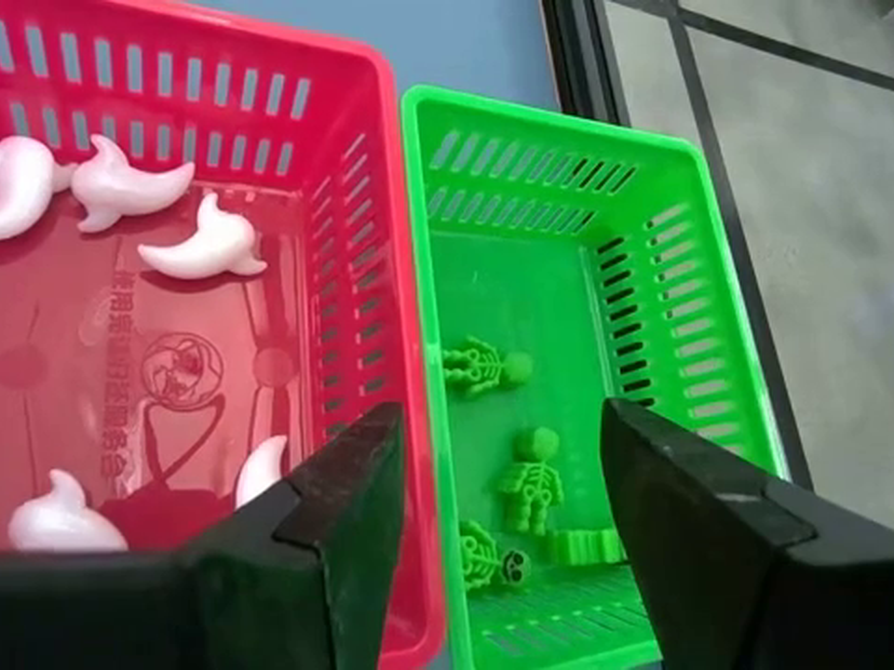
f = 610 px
Q: Which sideways direction should the gripper take to stay clear of the red basket at <41, 360>?
A: right
Q: From where the camera sits, is the red basket at <41, 360> closer or farther than the green basket at <576, 270>?
A: closer
Q: Across the image, toward the green basket at <576, 270>, which way does the red basket at <41, 360> need to go? Left or right?
A: right
